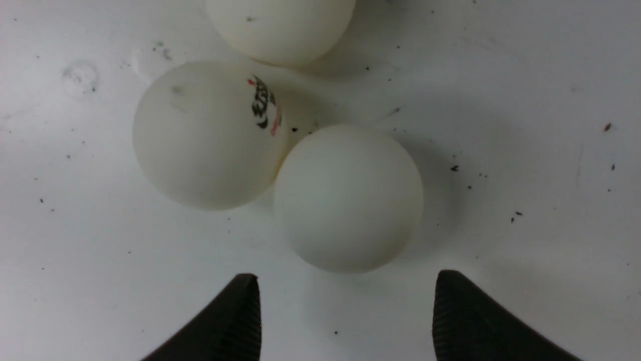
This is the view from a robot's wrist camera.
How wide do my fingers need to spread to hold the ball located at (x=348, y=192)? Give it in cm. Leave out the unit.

3.7

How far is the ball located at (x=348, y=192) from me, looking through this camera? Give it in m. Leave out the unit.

0.104

